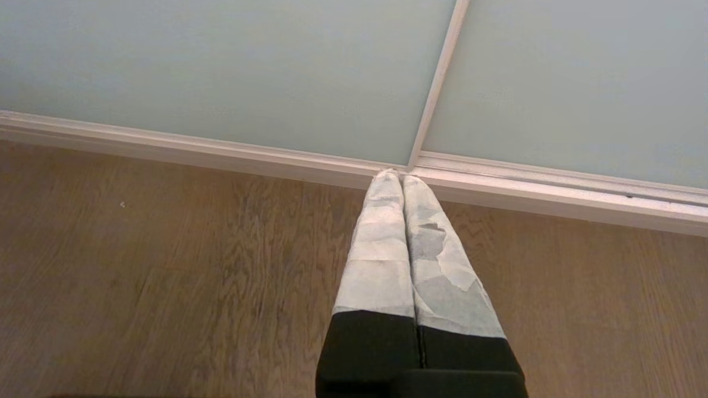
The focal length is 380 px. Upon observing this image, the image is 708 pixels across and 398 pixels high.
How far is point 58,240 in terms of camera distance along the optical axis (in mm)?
750

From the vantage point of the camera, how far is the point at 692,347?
0.73 meters

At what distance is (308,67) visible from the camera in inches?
22.11

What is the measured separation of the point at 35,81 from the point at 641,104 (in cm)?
98.5

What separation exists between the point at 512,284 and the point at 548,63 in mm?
444

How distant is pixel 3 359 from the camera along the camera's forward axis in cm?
65.2

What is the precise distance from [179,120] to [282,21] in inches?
13.64

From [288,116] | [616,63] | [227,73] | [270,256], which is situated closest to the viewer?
[616,63]

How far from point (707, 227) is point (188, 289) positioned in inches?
42.54

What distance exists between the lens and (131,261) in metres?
0.74

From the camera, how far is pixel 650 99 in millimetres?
532

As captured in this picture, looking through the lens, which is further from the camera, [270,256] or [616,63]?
[270,256]

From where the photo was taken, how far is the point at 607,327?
73.4 centimetres

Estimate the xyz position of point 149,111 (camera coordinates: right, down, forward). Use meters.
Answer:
(-0.380, -0.162, 0.719)

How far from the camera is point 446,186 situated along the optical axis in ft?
2.55

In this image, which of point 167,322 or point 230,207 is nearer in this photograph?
point 167,322

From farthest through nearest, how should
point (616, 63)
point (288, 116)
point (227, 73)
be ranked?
point (288, 116) → point (227, 73) → point (616, 63)

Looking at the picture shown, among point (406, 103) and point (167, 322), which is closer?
point (406, 103)

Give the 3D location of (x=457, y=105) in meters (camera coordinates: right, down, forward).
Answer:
(0.159, -0.143, 0.585)

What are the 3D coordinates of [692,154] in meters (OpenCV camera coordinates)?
(0.571, -0.075, 0.624)

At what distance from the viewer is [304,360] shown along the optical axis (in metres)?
0.67

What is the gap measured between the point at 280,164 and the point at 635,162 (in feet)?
2.16

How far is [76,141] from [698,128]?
45.06 inches
